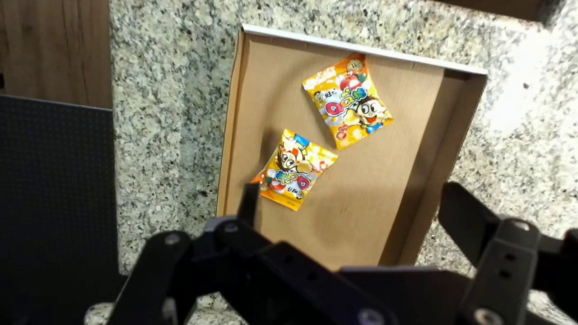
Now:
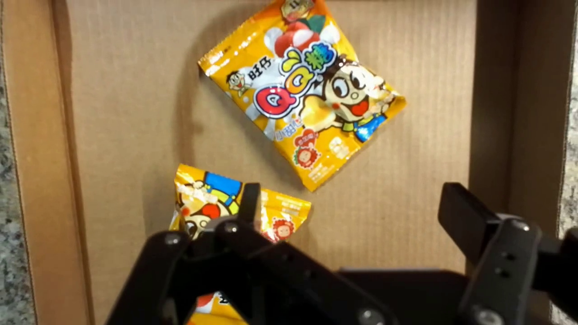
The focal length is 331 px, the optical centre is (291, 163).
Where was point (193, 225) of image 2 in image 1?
[286, 156]
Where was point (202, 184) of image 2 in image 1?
[293, 139]
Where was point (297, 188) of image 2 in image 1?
[333, 147]
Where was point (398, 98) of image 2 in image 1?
[390, 118]
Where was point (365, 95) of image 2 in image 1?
[375, 115]
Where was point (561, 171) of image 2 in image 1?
[453, 166]
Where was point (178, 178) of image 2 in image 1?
[283, 135]
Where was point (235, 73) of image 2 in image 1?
[319, 92]
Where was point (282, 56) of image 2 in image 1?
[342, 90]
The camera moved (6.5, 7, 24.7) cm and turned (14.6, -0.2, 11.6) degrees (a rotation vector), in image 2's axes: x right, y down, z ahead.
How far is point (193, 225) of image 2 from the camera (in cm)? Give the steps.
Same point in image 1: (286, 156)
Lens distortion: small
Corrected for the turn = (286, 156) rotated by (-14.6, 0.2, -11.6) degrees = (294, 242)
Shift in x = 294 − 193 = 101 px
Pixels from centre = 294 − 291 = 3 px
Depth = (focal length × move right − pixels from centre × move ahead) / shift = (331 × 6.5 − 3 × 24.7) / 101 = (2151.5 − 74.1) / 101 = 2077.4 / 101 = 20.6 cm
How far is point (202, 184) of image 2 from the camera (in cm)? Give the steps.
Same point in image 1: (293, 139)
Lens distortion: small
Corrected for the turn = (293, 139) rotated by (-14.6, 0.2, -11.6) degrees = (298, 223)
Shift in x = 298 − 202 = 96 px
Pixels from centre = 298 − 291 = 7 px
Depth = (focal length × move right − pixels from centre × move ahead) / shift = (331 × 6.5 − 7 × 24.7) / 96 = (2151.5 − 172.9) / 96 = 1978.6 / 96 = 20.6 cm
